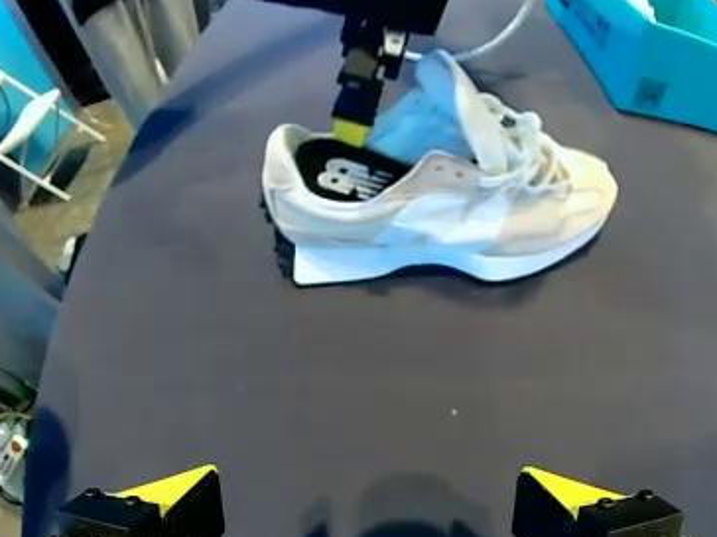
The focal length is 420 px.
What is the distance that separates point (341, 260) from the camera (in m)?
0.32

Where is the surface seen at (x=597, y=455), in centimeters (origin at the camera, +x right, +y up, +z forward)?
(17.2, -12.9, 23.8)

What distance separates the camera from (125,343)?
1.093ft

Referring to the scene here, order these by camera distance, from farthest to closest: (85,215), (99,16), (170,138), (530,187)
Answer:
(85,215) → (99,16) → (170,138) → (530,187)

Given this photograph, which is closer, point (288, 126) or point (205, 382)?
point (288, 126)

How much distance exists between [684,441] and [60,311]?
1.982 feet

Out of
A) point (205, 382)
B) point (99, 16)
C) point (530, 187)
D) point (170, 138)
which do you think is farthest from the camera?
point (99, 16)

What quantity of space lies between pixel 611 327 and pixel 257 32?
0.69 meters

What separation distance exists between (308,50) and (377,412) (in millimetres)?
525

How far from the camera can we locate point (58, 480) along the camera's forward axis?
0.878 feet

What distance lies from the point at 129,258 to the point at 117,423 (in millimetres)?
173

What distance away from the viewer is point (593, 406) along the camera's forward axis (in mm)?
258

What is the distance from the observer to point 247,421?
28.4cm

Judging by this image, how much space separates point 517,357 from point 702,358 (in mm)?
180

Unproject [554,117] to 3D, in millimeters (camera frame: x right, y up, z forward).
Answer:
(226, 186, 428)

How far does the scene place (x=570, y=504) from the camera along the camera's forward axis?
7.7 centimetres

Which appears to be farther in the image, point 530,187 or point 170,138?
point 170,138

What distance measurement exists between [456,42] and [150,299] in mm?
525

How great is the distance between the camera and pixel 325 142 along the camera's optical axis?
0.969 ft

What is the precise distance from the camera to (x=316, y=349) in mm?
309

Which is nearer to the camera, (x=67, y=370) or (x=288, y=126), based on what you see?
(x=288, y=126)

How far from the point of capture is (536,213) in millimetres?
285

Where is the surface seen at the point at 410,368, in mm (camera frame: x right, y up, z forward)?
(38, -72, 292)
